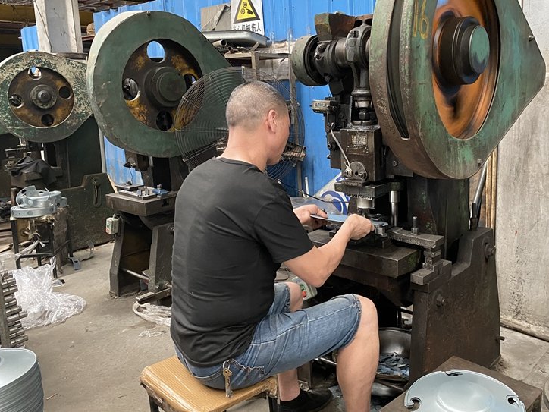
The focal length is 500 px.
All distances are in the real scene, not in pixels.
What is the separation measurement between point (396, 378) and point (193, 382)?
836mm

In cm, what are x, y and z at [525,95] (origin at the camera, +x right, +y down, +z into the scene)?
(89, -39, 178)

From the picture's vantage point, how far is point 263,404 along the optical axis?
209 cm

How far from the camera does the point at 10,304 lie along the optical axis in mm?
2228

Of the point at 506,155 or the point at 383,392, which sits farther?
the point at 506,155

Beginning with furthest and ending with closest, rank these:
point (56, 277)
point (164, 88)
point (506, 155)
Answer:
point (56, 277)
point (164, 88)
point (506, 155)

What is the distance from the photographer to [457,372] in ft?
4.60

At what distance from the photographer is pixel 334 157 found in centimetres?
184

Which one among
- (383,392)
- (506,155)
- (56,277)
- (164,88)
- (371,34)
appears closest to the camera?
(371,34)

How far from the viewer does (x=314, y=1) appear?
136 inches

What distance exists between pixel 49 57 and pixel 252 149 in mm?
3030

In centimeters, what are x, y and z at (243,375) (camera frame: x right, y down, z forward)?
(-9, 49, 145)

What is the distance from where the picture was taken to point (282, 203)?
1.40 metres

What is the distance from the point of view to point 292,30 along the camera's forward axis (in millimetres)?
3661

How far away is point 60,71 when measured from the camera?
12.8 feet

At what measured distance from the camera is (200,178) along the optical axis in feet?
4.86

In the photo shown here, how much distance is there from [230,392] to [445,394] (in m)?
0.59

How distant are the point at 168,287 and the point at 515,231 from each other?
1.99 m

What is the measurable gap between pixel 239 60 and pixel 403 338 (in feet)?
8.17

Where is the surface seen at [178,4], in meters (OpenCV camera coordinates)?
(-0.87, -1.82, 4.58)

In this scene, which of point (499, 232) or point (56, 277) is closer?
point (499, 232)

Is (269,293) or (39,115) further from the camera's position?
(39,115)

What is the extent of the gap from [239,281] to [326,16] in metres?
0.94
